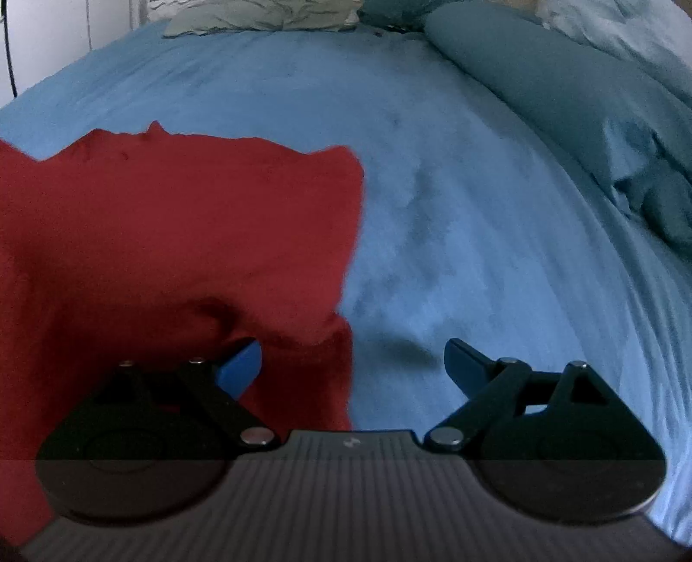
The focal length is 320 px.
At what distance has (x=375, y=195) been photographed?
9.45 inches

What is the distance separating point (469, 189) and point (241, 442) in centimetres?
26.8

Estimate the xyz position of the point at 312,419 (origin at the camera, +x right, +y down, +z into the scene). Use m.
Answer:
(-0.016, 0.060, 0.120)

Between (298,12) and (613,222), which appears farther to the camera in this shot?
(298,12)

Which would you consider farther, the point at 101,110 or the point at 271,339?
the point at 101,110

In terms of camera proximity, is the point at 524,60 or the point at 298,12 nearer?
the point at 524,60

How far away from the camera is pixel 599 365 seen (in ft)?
0.511

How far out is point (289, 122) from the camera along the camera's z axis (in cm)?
31.6

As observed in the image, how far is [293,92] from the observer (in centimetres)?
39.4

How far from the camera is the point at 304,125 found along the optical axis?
31.5 cm

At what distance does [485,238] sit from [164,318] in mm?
213

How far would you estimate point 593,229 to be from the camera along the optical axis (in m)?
0.256

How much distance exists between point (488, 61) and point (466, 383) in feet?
2.137

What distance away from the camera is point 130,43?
2.371 feet

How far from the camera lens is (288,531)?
0.035 m

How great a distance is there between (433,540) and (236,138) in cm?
32.2

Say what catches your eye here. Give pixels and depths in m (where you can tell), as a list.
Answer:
- teal duvet (584, 108): 0.297 m
- garment (173, 225)

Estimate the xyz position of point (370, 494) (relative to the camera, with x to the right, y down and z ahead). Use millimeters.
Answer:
(3, 36, 43)
